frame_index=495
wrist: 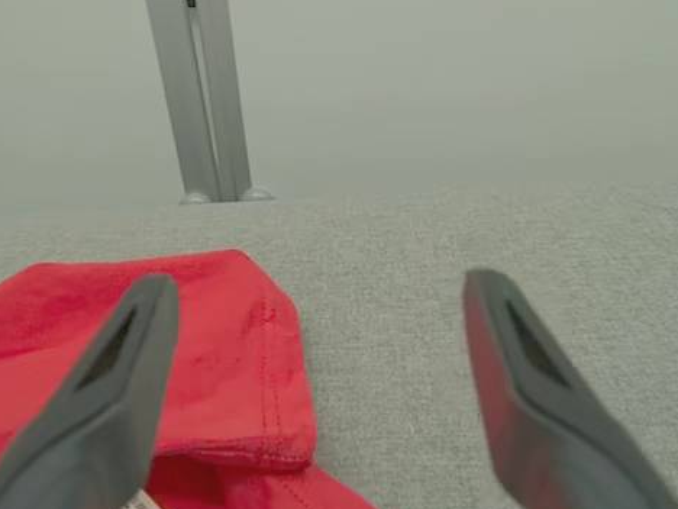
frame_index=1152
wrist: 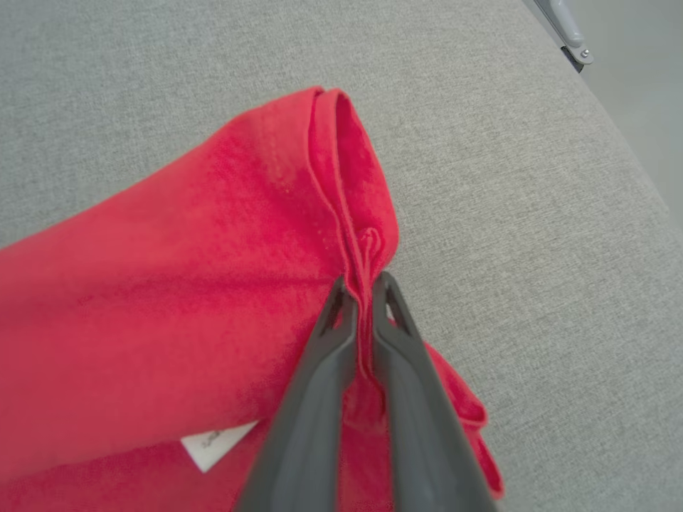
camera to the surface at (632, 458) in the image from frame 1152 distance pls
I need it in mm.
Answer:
161 millimeters
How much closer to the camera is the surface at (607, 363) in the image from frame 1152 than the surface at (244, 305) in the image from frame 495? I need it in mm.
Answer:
122 millimeters
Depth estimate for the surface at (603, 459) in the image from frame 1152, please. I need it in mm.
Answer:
159 millimeters
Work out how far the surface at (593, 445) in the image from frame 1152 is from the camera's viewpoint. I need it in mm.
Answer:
160 millimeters
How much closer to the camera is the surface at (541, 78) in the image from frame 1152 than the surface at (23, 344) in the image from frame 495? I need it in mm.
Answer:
57 millimeters
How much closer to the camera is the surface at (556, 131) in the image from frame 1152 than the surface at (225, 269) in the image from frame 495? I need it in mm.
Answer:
93 millimeters
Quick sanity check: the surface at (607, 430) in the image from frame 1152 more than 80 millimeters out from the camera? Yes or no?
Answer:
yes
